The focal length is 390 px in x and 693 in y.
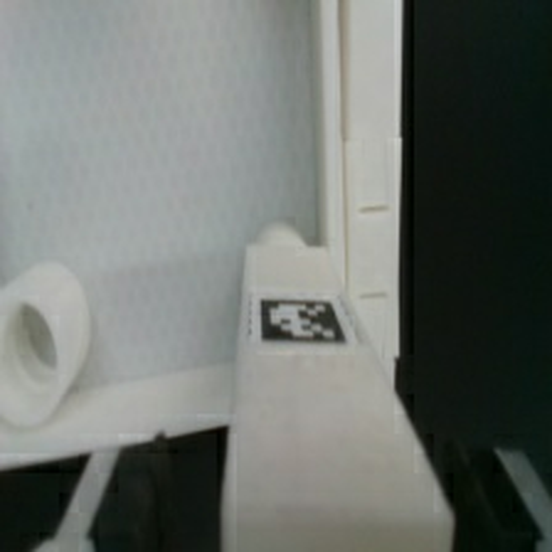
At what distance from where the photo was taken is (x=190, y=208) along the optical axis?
0.18m

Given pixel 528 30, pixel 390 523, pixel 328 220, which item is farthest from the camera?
pixel 528 30

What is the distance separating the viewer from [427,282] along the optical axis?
0.19m

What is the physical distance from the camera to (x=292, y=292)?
0.357 feet

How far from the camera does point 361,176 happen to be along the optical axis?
0.504ft

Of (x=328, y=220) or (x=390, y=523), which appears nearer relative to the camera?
(x=390, y=523)

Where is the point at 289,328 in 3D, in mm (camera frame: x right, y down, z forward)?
(2, 8, 93)

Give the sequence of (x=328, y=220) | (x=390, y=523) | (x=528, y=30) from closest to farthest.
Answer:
(x=390, y=523) → (x=328, y=220) → (x=528, y=30)

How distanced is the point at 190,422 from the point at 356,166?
0.09m

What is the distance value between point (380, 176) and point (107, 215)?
0.387ft

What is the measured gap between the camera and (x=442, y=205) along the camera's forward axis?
187mm

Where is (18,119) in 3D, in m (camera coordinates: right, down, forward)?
(-0.110, -0.036, 0.164)

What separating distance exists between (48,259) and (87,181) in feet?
0.09

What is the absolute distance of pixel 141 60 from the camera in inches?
6.52

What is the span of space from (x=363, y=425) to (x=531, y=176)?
0.16m

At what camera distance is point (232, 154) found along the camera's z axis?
0.17 m

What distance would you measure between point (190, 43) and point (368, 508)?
14.1cm

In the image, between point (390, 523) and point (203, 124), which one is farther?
point (203, 124)

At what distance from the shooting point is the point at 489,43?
17.9 cm

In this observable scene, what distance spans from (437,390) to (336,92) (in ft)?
0.35

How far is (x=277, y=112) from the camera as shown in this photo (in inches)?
6.84

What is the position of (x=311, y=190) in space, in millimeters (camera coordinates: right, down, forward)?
(15, -21, 180)

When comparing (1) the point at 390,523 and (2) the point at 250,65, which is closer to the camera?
(1) the point at 390,523
